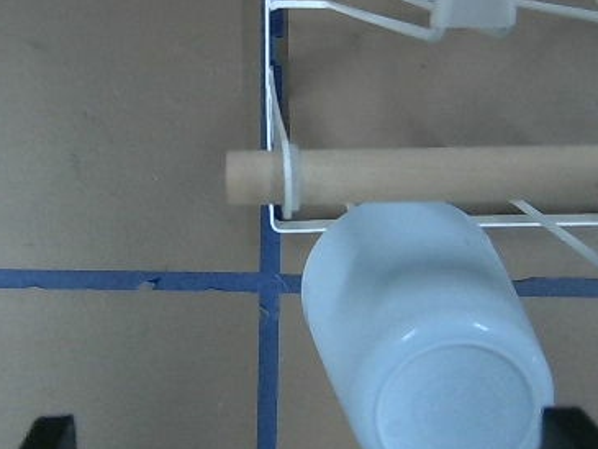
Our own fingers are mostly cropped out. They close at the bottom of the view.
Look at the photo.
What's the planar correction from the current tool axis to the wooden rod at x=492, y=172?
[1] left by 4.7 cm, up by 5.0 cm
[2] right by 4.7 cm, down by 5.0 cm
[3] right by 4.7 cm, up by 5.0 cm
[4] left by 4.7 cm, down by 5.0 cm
3

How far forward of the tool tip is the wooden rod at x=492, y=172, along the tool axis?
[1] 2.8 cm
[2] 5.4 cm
1

